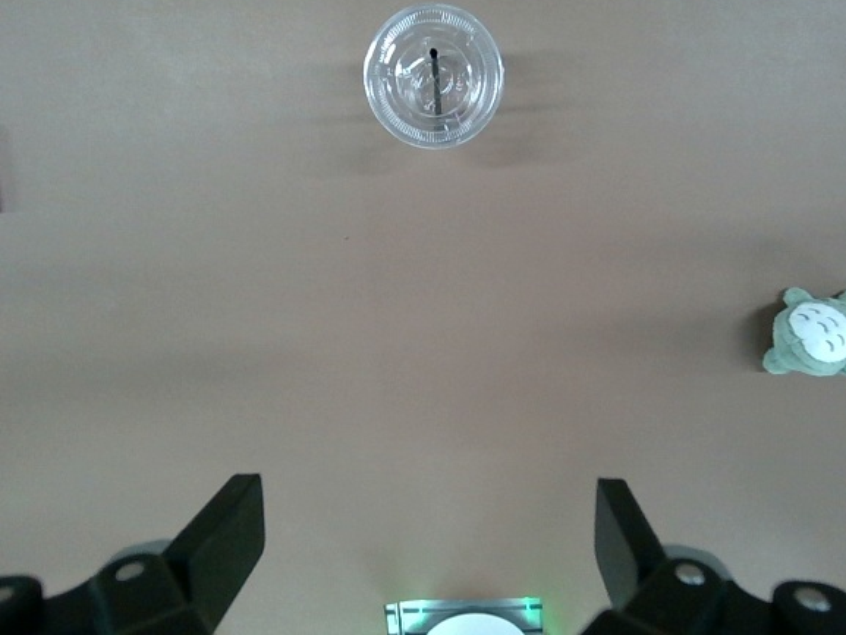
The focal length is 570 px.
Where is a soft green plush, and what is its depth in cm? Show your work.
Location: (823, 338)
Opposite edges: (819, 376), (825, 300)
Apparent span = sqrt((825 - 819)^2 + (376 - 300)^2) = 76 px
Physical span: about 7.4 cm
Depth = focal length * physical span / apparent span = 570 * 7.4 / 76 = 55.5 cm
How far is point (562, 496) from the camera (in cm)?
65.7
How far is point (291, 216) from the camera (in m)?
0.570
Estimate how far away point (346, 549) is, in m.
0.676
